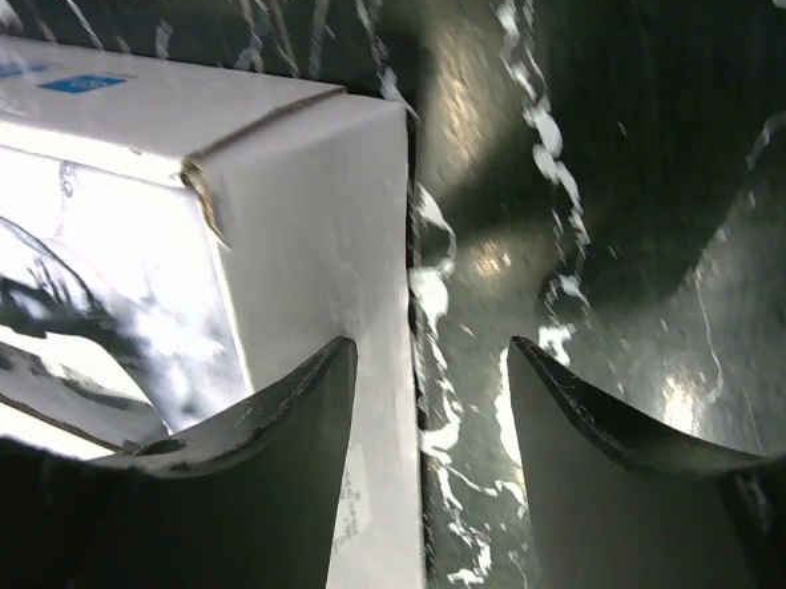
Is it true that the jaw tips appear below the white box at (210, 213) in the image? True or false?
true
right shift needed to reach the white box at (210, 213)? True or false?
false
